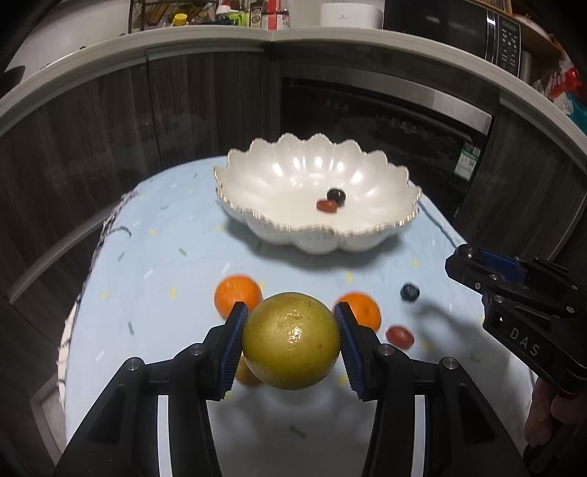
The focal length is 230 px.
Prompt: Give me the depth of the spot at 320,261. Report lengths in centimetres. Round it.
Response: 26

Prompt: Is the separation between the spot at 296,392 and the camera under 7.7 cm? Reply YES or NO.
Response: NO

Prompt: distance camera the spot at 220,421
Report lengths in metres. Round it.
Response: 0.13

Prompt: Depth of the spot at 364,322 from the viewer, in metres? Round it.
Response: 0.17

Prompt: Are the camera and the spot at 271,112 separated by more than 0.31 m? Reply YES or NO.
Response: YES

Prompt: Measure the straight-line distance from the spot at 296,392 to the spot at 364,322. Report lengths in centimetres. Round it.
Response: 8

